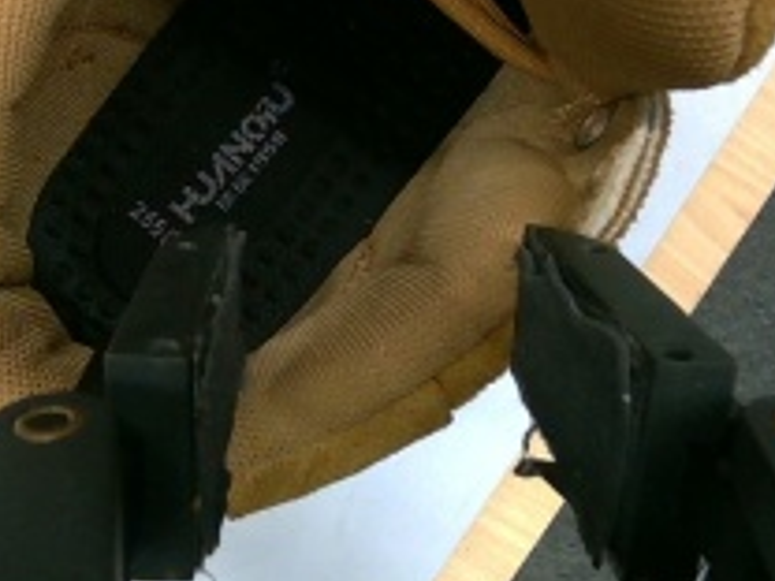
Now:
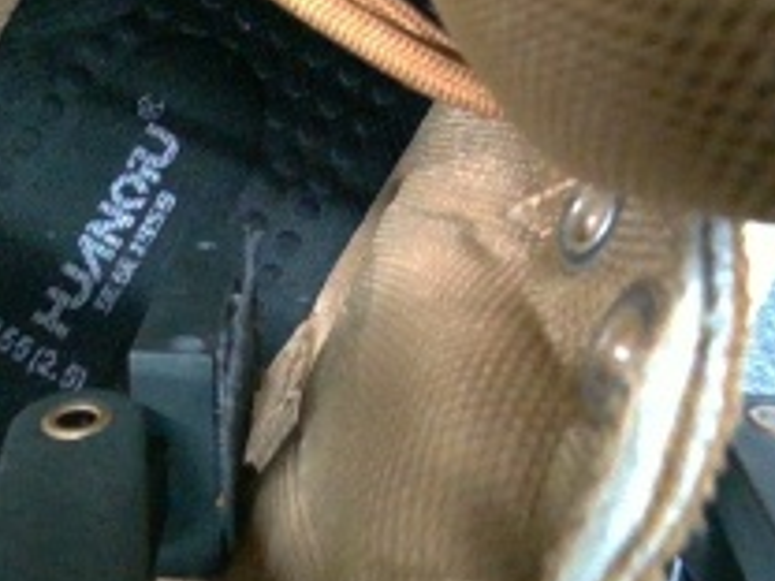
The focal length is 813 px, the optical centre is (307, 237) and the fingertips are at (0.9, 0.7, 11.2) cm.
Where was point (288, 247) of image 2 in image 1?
[360, 185]
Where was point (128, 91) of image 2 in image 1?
[263, 56]
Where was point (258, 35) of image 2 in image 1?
[360, 34]
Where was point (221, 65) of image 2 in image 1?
[332, 50]
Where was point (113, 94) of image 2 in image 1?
[252, 58]
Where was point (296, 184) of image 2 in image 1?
[372, 140]
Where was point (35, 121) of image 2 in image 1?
[194, 67]
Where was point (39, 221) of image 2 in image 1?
[185, 138]
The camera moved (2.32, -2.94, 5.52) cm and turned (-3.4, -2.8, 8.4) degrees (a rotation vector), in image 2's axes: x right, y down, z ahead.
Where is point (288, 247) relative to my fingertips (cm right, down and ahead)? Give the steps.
Same point in image 1: (360, 185)
Lens distortion: small
Without the rotation = (360, 185) rotated by (3.4, 2.8, -8.4) degrees = (389, 126)
Parallax in y = 126 − 247 = -121 px
Pixels from centre = 126 − 237 = -111 px
Depth = (focal length × move down − pixels from centre × move ahead) ÷ parallax = (813 × (-2.94) − (-111) × 5.52) ÷ (-121) = (-2390.22 − (-612.72)) ÷ (-121) = -1777.5 ÷ (-121) = 14.7 cm
Right of the camera = (x − centre x) × depth ÷ focal length = (288 − 307) × 14.7 ÷ 813 = -0.3 cm
Down from the camera = (y − centre y) × depth ÷ focal length = (247 − 237) × 14.7 ÷ 813 = 0.2 cm
From the fingertips = (right, down, depth) − fingertips = (-0.3, 0.2, 14.7) − (0.9, 0.7, 11.2) = (-1.2, -0.5, 3.5) cm
If I closed now, would that point be between the fingertips? no
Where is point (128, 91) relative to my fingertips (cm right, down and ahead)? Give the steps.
Same point in image 1: (263, 56)
Lens distortion: small
Without the rotation = (263, 56) rotated by (3.4, 2.8, -8.4) degrees = (272, 11)
Parallax in x = 272 − 128 = 144 px
Pixels from centre = 272 − 307 = -35 px
Depth = (focal length × move right − pixels from centre × move ahead) ÷ parallax = (813 × 2.32 − (-35) × 5.52) ÷ 144 = (1886.16 − (-193.2)) ÷ 144 = 2079.36 ÷ 144 = 14.4 cm
Right of the camera = (x − centre x) × depth ÷ focal length = (128 − 307) × 14.4 ÷ 813 = -3.2 cm
Down from the camera = (y − centre y) × depth ÷ focal length = (91 − 237) × 14.4 ÷ 813 = -2.6 cm
From the fingertips = (right, down, depth) − fingertips = (-3.2, -2.6, 14.4) − (0.9, 0.7, 11.2) = (-4.1, -3.3, 3.2) cm
If I closed now, would that point be between the fingertips? no
